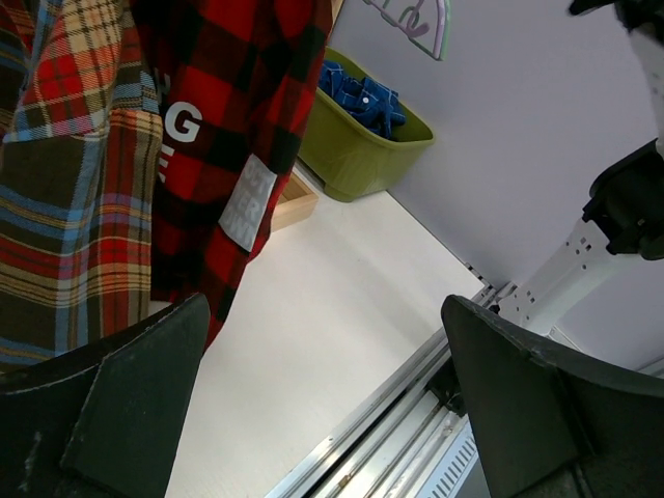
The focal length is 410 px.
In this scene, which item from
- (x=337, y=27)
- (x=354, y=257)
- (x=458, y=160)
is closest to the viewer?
(x=354, y=257)

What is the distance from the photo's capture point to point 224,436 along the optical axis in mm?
460

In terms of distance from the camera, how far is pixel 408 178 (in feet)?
3.277

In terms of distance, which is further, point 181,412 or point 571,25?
point 571,25

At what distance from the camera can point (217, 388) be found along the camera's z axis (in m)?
0.493

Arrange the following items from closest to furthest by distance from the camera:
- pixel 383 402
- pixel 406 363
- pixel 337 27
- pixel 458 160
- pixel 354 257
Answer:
pixel 383 402
pixel 406 363
pixel 354 257
pixel 458 160
pixel 337 27

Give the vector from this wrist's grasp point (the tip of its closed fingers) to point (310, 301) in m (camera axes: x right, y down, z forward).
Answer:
(-0.034, 0.058, 0.493)

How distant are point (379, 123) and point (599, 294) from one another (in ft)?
1.834

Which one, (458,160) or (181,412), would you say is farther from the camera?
(458,160)

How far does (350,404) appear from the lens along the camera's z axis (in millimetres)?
553

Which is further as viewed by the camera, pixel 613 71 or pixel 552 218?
pixel 552 218

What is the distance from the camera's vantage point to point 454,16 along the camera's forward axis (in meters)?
0.817

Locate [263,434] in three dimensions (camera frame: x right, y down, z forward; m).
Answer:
(-0.084, 0.216, 0.480)

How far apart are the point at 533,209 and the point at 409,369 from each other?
450 millimetres

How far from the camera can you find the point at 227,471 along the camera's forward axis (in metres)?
0.438

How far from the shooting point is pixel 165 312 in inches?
4.76

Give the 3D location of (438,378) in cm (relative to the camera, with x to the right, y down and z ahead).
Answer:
(16.5, 19.7, 63.4)

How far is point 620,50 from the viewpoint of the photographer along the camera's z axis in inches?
26.24

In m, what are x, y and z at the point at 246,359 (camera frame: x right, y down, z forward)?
(-0.115, 0.141, 0.534)

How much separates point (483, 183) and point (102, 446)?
0.907m

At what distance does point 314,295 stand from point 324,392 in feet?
0.532

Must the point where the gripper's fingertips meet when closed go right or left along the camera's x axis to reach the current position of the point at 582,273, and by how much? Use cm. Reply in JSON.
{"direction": "right", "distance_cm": 28.0}

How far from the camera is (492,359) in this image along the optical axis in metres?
0.107

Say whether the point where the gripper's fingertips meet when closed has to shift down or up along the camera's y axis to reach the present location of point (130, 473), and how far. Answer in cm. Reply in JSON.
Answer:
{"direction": "down", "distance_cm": 3.1}

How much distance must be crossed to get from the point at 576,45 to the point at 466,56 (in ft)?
0.659

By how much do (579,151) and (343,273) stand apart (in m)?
0.496

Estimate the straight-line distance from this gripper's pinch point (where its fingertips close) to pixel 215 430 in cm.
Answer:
38.6
